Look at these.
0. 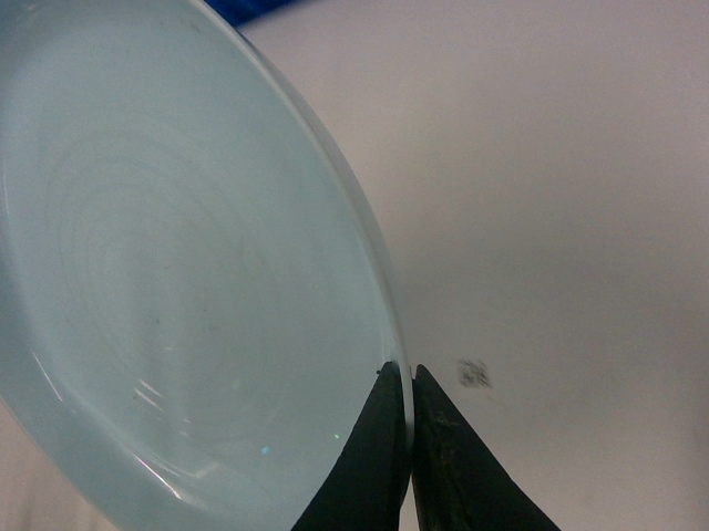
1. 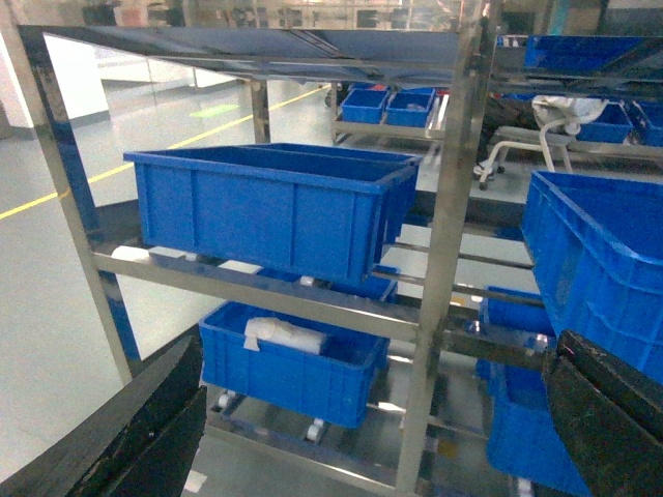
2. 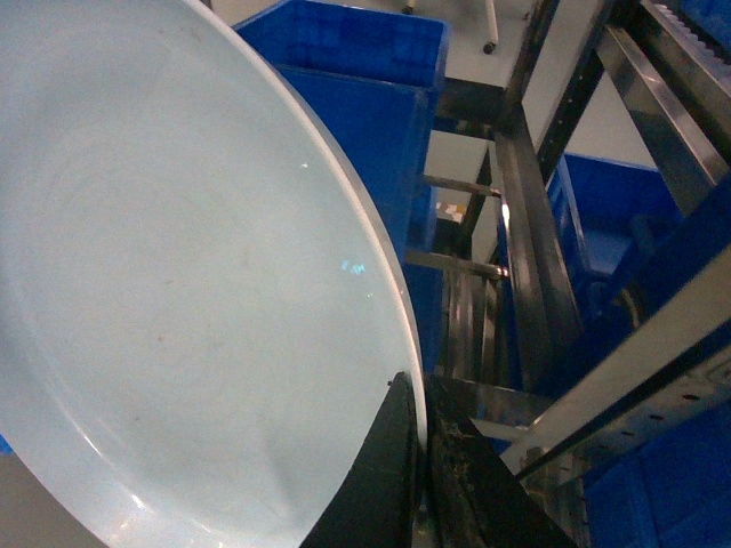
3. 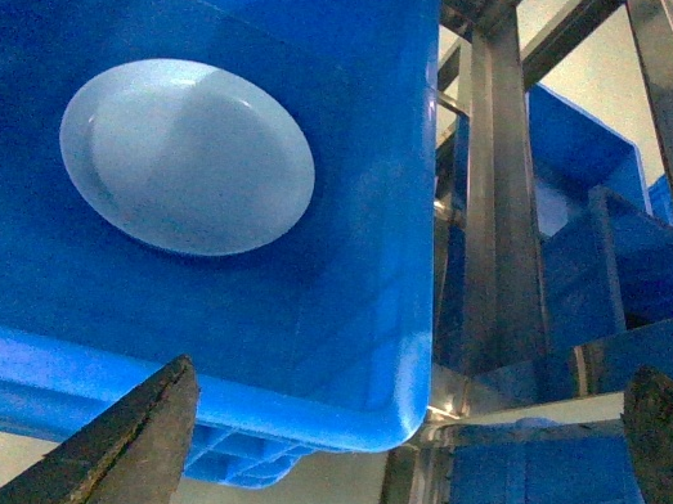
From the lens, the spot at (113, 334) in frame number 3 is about 12.7 inches away.
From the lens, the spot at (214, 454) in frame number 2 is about 5.8 inches away.
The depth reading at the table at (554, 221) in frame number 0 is 9.1 inches.
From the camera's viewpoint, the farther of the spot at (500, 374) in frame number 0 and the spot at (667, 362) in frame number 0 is the spot at (500, 374) in frame number 0.
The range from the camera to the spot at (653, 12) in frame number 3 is 24.6 inches.
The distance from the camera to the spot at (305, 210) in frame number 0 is 4.1 inches.
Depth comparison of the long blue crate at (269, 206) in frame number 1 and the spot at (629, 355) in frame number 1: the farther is the long blue crate at (269, 206) in frame number 1.
